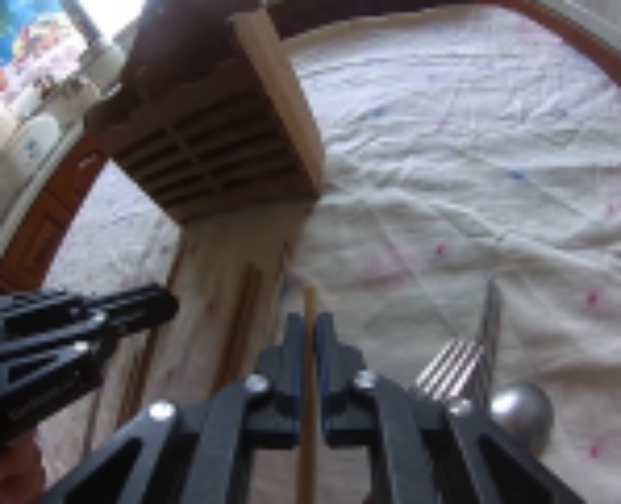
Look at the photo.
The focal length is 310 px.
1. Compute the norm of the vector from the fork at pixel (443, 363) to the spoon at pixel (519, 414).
4.7 centimeters.
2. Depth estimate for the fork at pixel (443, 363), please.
13.1 centimeters.
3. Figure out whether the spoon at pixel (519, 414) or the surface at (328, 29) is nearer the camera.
The spoon at pixel (519, 414).
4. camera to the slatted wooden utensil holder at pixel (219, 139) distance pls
18.6 centimeters.
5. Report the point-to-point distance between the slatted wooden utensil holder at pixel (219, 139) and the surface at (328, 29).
34.1 centimeters.
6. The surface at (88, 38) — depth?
139.8 centimeters.
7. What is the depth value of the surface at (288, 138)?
18.3 centimeters.
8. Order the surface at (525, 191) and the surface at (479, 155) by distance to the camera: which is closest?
The surface at (525, 191).
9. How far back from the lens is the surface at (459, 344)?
13.3 centimeters.
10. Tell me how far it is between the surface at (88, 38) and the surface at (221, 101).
250.0 centimeters.
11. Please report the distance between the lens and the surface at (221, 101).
16.1 centimeters.
